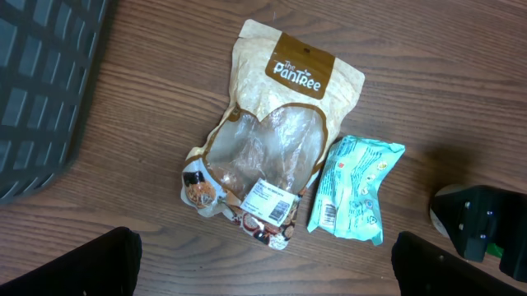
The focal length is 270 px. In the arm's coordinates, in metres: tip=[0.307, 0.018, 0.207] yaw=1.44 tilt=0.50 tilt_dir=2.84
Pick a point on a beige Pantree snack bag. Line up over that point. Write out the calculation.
Beige Pantree snack bag: pixel (249, 173)
Where the gripper would land: (246, 187)
Gap right in the image ≈ 0.003 m
Gap up in the image ≈ 0.016 m
Image right, in the arm's axes = (cos(yaw), sin(yaw)) = (cos(1.44), sin(1.44)) = (0.130, 0.991)
Image up, in the arm's axes = (-sin(yaw), cos(yaw)) = (-0.991, 0.130)
Move = gap right * image right + gap up * image up = 0.003 * (0.130, 0.991) + 0.016 * (-0.991, 0.130) = (-0.015, 0.005) m
Target = tip + move = (0.307, 0.018) + (-0.015, 0.005) = (0.292, 0.023) m
Distance to move = sqrt((-0.015)^2 + 0.005^2) = 0.016 m
Lined up already (within 0.02 m)? 0.016 < 0.02, so yes
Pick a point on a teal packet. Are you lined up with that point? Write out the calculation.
Teal packet: pixel (363, 159)
Where the gripper would land: (246, 187)
Gap right in the image ≈ 0.124 m
Gap up in the image ≈ 0.031 m
Image right, in the arm's axes = (cos(yaw), sin(yaw)) = (cos(1.44), sin(1.44)) = (0.130, 0.991)
Image up, in the arm's axes = (-sin(yaw), cos(yaw)) = (-0.991, 0.130)
Move = gap right * image right + gap up * image up = 0.124 * (0.130, 0.991) + 0.031 * (-0.991, 0.130) = (-0.015, 0.127) m
Target = tip + move = (0.307, 0.018) + (-0.015, 0.127) = (0.292, 0.145) m
Distance to move = sqrt((-0.015)^2 + 0.127^2) = 0.128 m
Lined up (within 0.02 m)? 0.128 >= 0.02, so no
